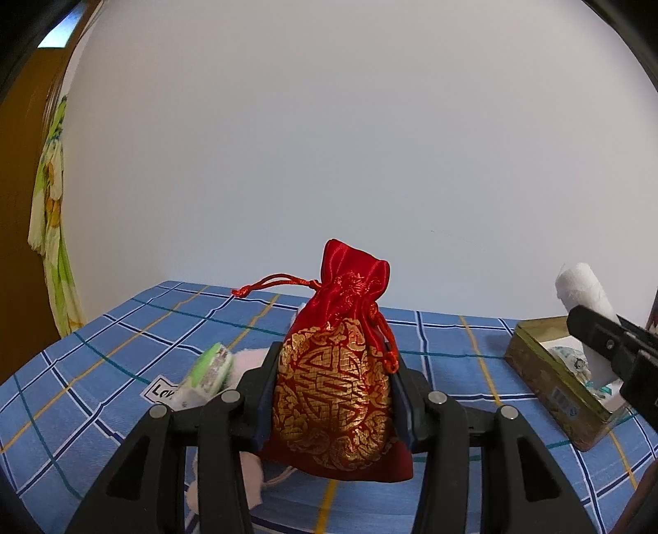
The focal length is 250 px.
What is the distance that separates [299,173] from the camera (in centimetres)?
37.6

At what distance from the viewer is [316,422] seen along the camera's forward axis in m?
0.076

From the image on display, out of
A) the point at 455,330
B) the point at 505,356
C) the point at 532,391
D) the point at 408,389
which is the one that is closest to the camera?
the point at 408,389

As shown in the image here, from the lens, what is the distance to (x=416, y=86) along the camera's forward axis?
30.1cm

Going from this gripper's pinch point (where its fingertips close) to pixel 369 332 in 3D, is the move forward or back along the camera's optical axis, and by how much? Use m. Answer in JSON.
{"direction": "back", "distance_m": 0.032}

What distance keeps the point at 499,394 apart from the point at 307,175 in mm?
403

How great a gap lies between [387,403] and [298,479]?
0.417 ft

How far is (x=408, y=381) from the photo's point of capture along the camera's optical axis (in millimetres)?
83

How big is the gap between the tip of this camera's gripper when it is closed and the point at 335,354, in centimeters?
4.1

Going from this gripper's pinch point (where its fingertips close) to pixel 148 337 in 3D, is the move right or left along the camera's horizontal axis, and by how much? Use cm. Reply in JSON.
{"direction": "left", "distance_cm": 26.4}

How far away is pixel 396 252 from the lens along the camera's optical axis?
0.395m

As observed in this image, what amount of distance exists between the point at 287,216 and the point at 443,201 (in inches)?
9.90

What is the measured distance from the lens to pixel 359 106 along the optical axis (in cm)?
32.8

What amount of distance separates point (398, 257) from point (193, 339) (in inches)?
13.05

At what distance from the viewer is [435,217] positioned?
36.6cm

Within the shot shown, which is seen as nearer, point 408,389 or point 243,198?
point 408,389

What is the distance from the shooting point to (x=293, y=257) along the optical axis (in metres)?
0.427

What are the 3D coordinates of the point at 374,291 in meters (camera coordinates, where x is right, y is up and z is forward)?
(0.019, -0.006, 0.111)

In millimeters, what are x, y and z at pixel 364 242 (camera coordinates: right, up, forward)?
(52, 55, 397)

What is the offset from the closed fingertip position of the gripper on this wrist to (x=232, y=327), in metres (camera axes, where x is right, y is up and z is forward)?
(-0.144, -0.037, 0.217)

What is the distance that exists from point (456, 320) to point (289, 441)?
0.386 metres

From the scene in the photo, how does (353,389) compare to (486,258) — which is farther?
(486,258)

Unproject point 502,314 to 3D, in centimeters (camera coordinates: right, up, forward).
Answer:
(31.8, -6.8, 39.1)

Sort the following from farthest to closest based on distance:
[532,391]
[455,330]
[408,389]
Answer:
[455,330], [532,391], [408,389]

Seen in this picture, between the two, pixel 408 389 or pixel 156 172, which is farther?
pixel 156 172

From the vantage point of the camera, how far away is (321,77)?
0.318 meters

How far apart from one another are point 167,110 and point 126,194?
234mm
